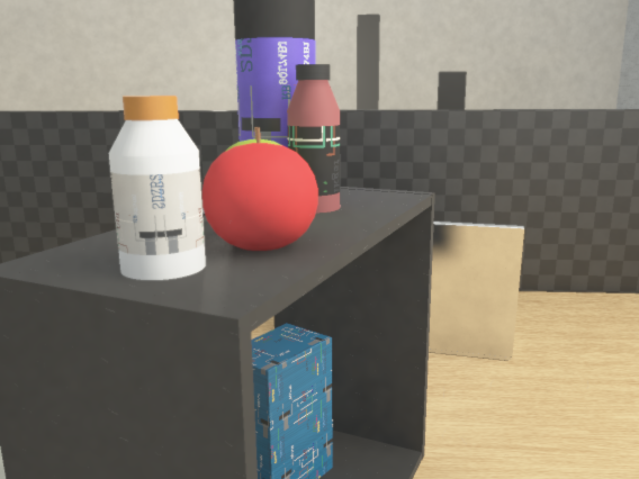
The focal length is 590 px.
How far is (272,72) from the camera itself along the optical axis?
20.86 inches

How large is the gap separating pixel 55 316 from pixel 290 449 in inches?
12.60

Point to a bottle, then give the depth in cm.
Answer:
(316, 130), 49.8 cm

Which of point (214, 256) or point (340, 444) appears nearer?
point (214, 256)

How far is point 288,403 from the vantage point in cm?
56.8

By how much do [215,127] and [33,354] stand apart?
2.969 feet

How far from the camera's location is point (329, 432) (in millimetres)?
631

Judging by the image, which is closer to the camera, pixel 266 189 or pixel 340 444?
pixel 266 189

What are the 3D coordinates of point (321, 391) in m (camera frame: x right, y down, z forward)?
(0.002, 0.158, 0.608)

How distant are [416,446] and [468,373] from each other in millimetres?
234

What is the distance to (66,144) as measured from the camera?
124.5 centimetres

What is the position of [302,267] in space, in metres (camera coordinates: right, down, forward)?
(-0.011, 0.017, 0.362)

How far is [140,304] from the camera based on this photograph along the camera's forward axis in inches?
12.02

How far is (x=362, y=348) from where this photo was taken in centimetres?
67.3

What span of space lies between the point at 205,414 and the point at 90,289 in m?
0.094

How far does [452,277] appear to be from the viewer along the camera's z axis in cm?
87.9

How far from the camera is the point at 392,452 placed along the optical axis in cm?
67.3

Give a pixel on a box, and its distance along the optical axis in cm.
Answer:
(291, 412), 57.4 cm

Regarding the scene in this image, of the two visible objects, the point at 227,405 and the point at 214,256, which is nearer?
the point at 227,405
